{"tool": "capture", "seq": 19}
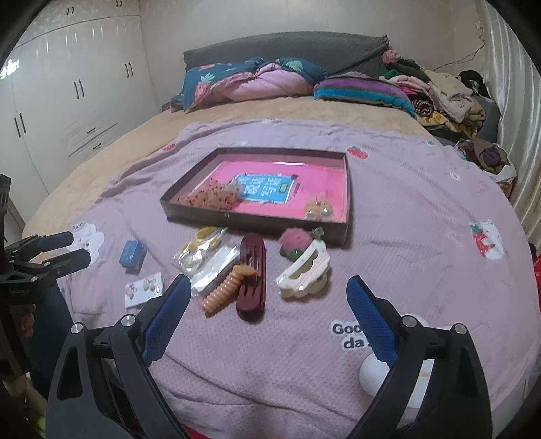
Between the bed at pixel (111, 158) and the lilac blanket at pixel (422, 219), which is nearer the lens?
the lilac blanket
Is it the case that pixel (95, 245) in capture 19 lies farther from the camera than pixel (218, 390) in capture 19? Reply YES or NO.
YES
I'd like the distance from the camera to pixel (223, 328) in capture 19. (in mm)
200 mm
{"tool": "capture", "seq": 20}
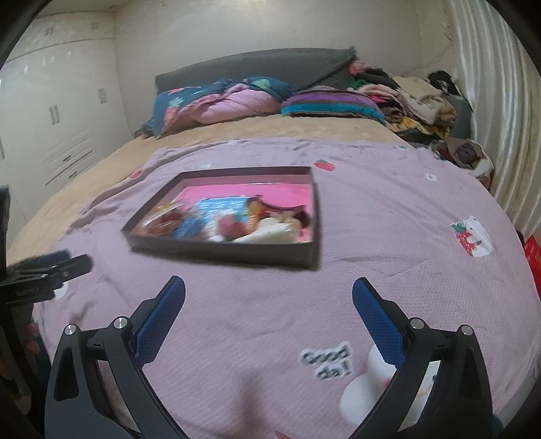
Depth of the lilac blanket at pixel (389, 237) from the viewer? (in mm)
259 mm
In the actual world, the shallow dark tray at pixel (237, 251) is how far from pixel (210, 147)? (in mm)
546 mm
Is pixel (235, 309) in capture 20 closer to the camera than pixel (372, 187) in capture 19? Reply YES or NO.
YES
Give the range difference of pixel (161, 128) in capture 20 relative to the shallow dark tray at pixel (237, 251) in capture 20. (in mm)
948 mm
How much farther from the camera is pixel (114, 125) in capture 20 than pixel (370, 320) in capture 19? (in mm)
1862 mm
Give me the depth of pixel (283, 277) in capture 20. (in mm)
236 mm
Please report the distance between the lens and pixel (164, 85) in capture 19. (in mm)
2098 mm
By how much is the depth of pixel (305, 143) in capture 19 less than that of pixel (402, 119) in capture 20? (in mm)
700 mm
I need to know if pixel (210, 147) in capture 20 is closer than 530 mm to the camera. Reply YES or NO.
NO
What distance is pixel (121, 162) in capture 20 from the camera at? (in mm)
898 mm
